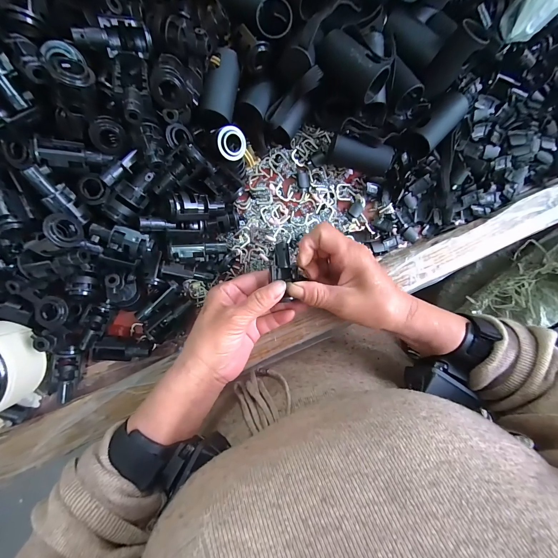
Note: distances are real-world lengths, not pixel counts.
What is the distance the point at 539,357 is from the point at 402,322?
0.126 metres

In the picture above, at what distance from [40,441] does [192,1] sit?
44.7 centimetres

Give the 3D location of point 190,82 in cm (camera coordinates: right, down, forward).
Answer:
(-7.3, -16.3, 22.9)

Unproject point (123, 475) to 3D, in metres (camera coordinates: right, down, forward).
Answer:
(-0.114, 0.143, 0.201)

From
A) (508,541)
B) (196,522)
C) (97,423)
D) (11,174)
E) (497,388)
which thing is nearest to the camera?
(508,541)

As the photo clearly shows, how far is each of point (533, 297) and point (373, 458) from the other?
328 mm

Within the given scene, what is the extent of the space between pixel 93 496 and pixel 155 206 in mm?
229

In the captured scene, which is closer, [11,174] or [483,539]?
[483,539]

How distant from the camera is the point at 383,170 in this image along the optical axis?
0.936 ft

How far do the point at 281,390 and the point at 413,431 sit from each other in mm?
128

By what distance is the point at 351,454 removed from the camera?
0.510 ft

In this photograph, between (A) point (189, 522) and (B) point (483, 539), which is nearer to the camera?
(B) point (483, 539)

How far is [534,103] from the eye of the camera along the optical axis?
30.9 centimetres

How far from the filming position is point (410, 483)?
0.142 meters

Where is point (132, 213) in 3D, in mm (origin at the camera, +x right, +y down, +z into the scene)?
(-126, -57, 237)

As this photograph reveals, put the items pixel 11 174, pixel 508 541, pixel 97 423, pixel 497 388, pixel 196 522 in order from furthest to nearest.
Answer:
pixel 97 423
pixel 497 388
pixel 11 174
pixel 196 522
pixel 508 541

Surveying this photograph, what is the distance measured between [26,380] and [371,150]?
1.261 feet

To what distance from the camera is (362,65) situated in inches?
9.25

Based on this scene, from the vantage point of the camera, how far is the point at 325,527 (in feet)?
0.440

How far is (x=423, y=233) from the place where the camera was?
0.321 m

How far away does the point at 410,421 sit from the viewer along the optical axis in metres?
0.167

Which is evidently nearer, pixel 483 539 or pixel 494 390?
pixel 483 539

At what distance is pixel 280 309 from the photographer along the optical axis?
0.262 metres
